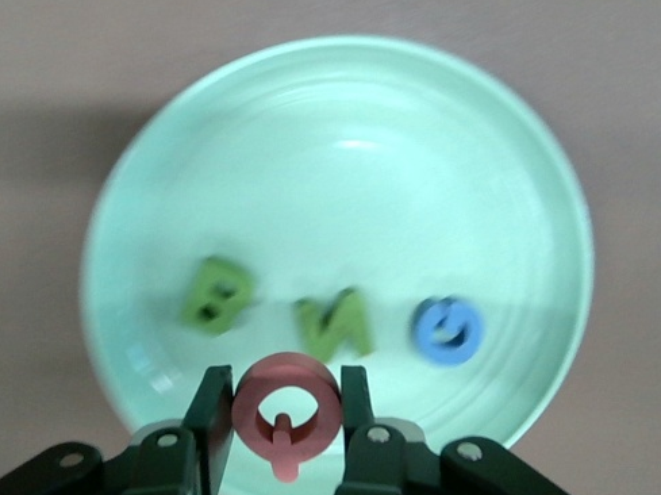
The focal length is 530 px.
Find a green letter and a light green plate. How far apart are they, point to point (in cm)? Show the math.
Green letter: at (222, 292), depth ≈ 21.9 cm
Light green plate: at (330, 164), depth ≈ 21.3 cm
Gap in the image plane ≈ 7.0 cm
Depth gap = 21.9 - 21.3 = 0.6 cm
Distance = √(gap in the image plane² + depth gap²) = √(7.0² + 0.6²) = 7.0 cm
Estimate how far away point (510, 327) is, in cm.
22.6
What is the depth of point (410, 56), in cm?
19.3
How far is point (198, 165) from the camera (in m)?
0.205
